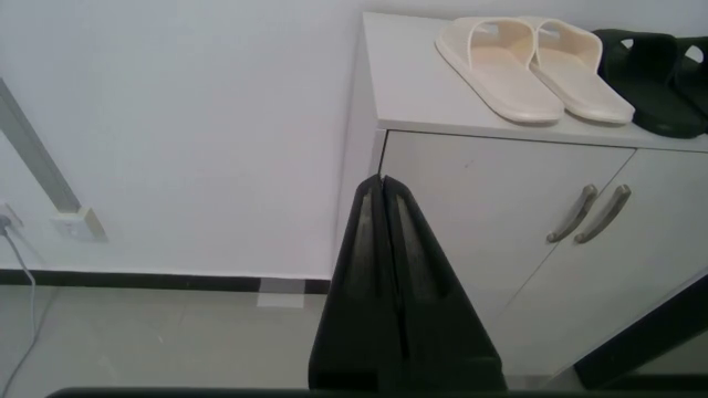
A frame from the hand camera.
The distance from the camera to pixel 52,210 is 25.8 inches.
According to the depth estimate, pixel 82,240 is 28.4 inches from the camera.
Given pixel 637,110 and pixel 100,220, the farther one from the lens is pixel 100,220.
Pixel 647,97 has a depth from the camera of 12.8 inches.
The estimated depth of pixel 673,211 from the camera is 14.4 inches.
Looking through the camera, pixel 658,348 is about 25.6 inches away.
